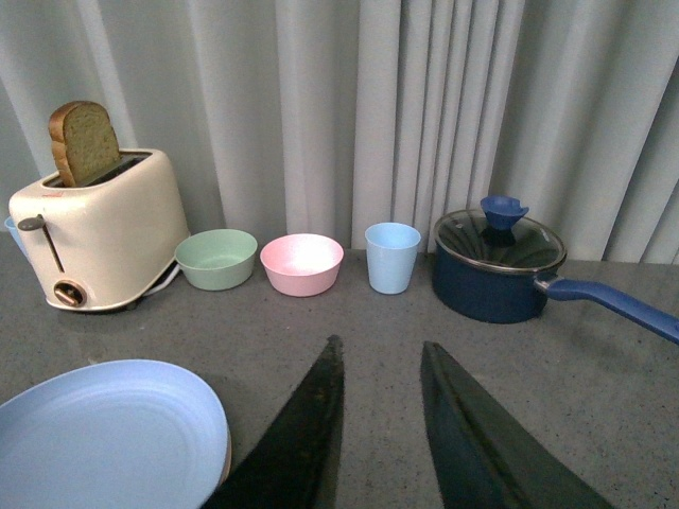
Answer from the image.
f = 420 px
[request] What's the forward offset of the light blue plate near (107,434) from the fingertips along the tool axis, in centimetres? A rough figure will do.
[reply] About 17 cm.
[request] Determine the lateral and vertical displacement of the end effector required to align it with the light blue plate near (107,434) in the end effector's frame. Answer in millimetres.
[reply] Left 218 mm, down 256 mm.
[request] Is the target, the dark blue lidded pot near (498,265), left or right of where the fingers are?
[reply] Right.
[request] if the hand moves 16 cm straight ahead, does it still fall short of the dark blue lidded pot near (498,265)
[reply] Yes.
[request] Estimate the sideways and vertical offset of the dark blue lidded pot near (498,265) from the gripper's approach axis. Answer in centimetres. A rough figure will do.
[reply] Right 18 cm, down 19 cm.
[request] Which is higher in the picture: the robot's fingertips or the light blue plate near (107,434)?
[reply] The robot's fingertips.
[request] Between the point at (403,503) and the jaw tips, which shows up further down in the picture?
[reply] The point at (403,503).
